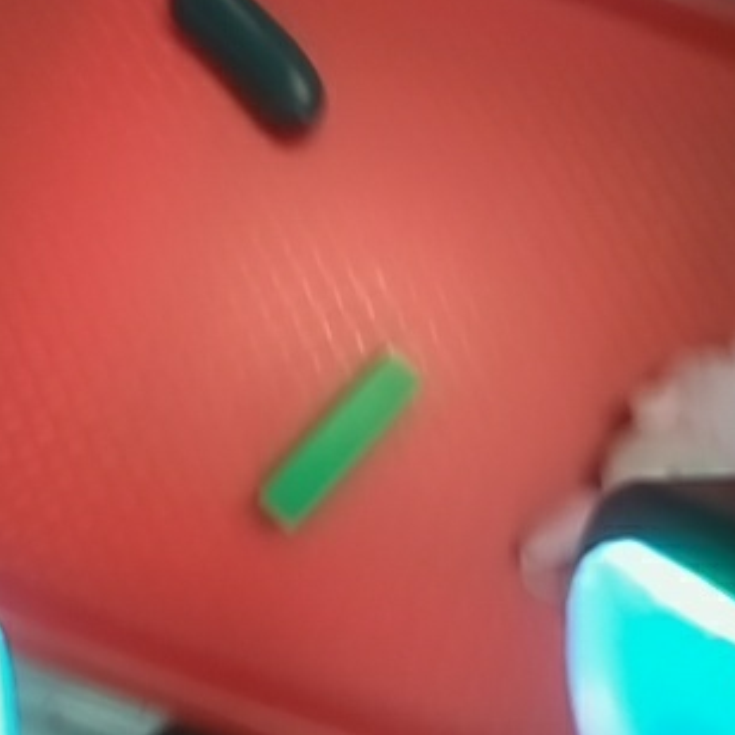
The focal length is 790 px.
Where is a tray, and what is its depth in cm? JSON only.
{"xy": [29, 340], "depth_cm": 27.1}
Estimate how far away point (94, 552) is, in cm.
26.1
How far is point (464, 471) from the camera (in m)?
0.27
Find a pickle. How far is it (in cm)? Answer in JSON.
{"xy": [246, 48], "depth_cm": 27.1}
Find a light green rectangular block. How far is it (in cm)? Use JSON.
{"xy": [342, 440], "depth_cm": 24.9}
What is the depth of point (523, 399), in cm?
27.5
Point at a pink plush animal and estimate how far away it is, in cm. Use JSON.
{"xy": [717, 411], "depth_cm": 25.4}
